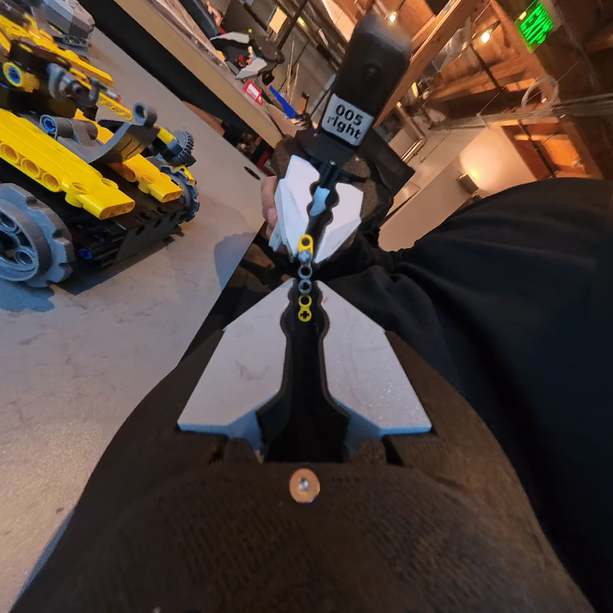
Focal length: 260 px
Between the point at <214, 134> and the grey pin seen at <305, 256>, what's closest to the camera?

grey pin seen at <305, 256>

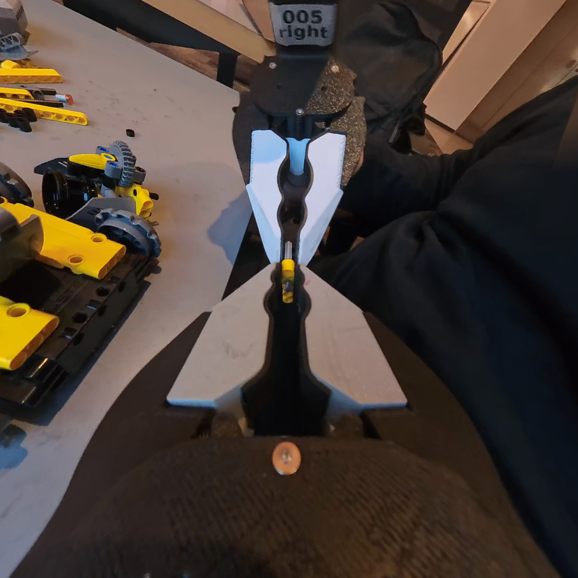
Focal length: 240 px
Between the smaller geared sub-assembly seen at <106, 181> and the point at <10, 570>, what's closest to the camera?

point at <10, 570>

